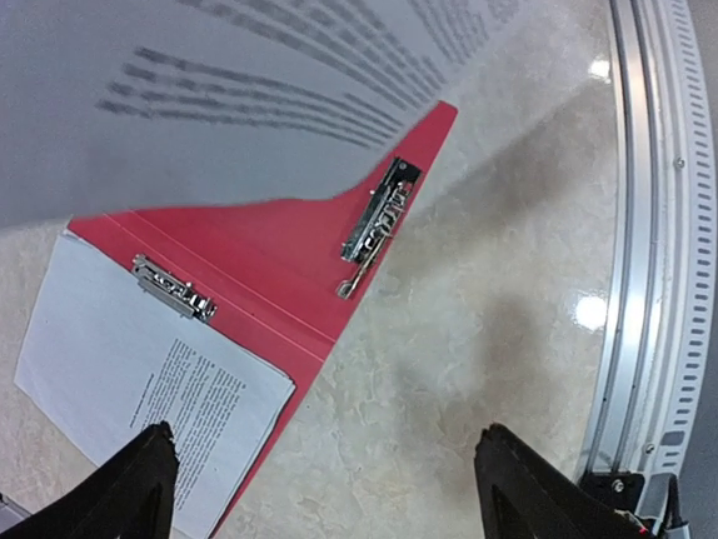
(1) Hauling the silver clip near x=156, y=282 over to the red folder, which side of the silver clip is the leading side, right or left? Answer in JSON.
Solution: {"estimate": "right"}
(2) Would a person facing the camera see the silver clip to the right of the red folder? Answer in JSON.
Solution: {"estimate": "yes"}
